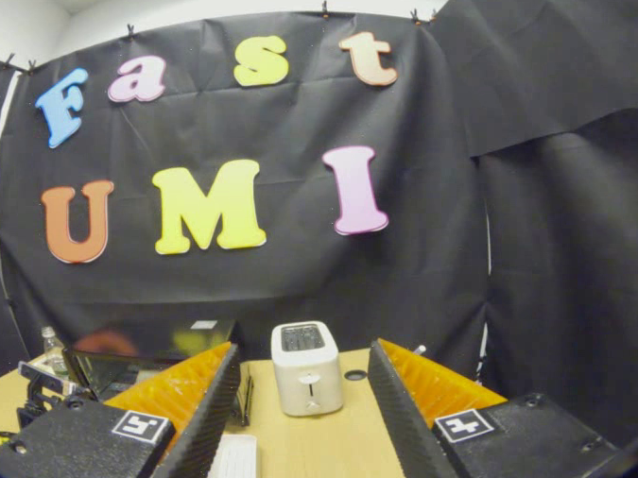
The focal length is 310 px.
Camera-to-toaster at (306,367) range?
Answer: 49.6 cm
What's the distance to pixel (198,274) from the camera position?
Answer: 86.7 cm
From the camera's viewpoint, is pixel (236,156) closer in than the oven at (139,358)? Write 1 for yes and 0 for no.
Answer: 0
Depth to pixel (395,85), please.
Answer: 90.3 cm
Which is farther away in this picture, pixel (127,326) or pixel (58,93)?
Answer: pixel (58,93)
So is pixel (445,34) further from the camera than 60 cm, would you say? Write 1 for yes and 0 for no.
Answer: 1
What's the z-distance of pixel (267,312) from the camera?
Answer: 89.2 cm
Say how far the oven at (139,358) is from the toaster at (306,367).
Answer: 29.3 cm
